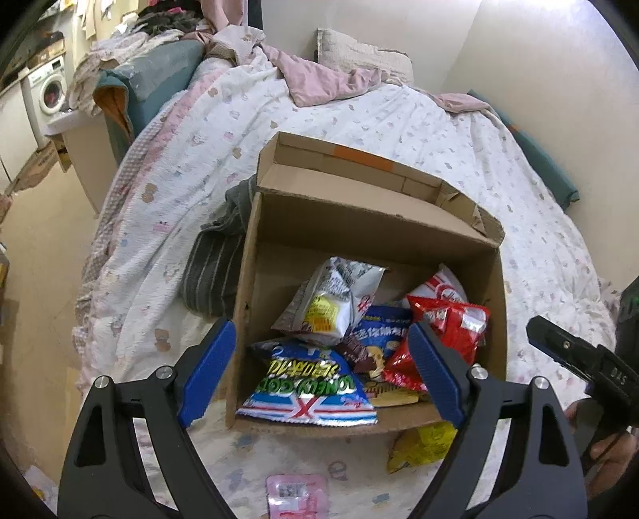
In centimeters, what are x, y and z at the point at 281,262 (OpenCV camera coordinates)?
(-4.4, 0.6, 27.8)

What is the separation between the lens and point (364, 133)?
1.758 ft

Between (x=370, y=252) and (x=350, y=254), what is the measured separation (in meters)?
0.02

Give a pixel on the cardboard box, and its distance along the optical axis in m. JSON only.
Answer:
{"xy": [495, 288], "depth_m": 0.240}

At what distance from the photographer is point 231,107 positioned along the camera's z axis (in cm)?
40.4

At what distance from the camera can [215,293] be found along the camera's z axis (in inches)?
9.63

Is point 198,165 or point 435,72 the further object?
point 435,72

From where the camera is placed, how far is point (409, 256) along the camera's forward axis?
0.29 metres

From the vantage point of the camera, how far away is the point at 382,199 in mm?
264

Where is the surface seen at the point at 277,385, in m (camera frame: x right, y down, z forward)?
(-0.033, 0.098, 0.168)

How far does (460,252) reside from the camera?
26.6 cm

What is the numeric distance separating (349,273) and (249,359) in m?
0.13

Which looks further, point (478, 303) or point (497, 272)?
point (478, 303)

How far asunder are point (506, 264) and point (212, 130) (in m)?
0.62

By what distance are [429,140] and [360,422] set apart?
28.43 inches

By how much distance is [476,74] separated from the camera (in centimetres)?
101.3

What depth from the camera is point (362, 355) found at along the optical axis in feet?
0.68

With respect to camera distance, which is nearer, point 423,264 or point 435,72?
point 423,264

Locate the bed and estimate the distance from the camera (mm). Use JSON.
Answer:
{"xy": [399, 127], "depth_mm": 597}
